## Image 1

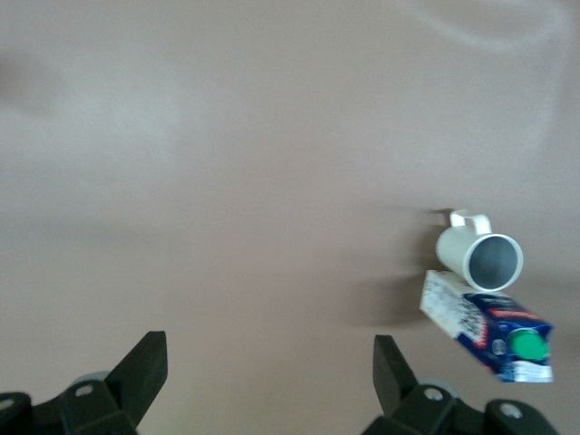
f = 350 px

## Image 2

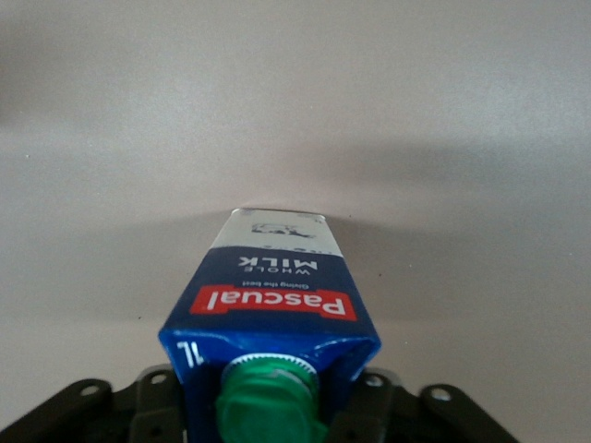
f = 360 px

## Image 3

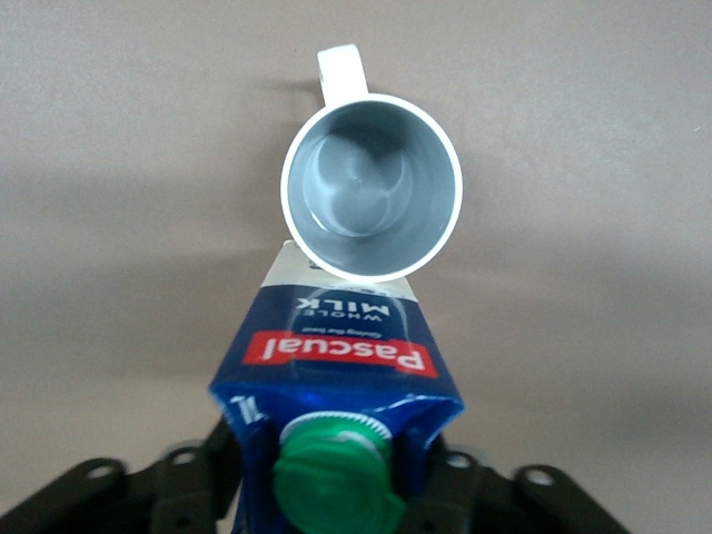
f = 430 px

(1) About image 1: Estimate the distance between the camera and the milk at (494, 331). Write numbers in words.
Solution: Forty-two centimetres.
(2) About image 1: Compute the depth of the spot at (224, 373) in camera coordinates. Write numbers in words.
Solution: Sixty centimetres.
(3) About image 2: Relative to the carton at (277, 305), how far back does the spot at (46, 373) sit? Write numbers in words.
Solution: Twenty centimetres.
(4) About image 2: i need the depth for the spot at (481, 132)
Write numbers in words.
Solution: Twenty-eight centimetres.
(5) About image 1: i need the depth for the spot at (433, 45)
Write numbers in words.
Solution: Fifty-three centimetres.
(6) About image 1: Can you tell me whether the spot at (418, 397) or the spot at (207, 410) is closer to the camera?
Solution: The spot at (418, 397).
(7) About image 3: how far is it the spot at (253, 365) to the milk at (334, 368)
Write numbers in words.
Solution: Two centimetres.
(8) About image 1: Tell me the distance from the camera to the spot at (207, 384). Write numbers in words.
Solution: Sixty centimetres.
